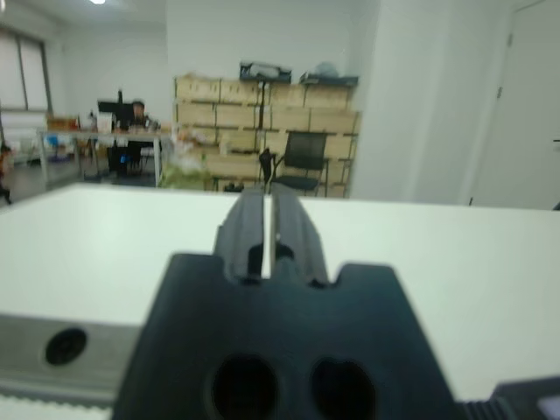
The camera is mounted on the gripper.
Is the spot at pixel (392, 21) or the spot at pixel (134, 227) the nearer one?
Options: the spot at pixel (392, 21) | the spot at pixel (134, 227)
the spot at pixel (134, 227)
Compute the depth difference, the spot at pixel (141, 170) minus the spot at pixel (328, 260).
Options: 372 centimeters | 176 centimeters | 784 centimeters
372 centimeters
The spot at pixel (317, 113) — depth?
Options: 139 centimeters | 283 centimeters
283 centimeters
